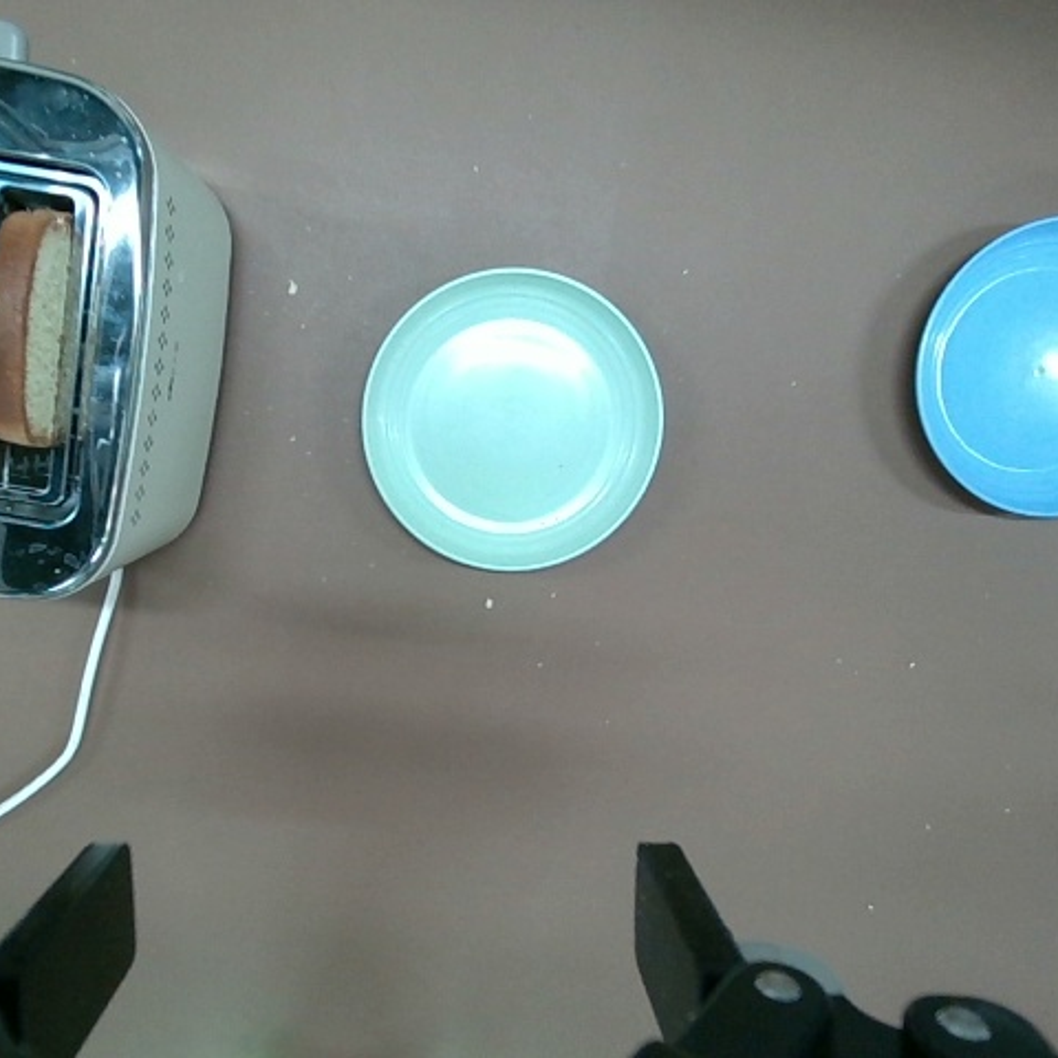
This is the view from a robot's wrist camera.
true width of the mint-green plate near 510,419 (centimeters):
20.1
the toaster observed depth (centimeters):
45.0
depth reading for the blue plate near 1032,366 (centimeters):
57.9
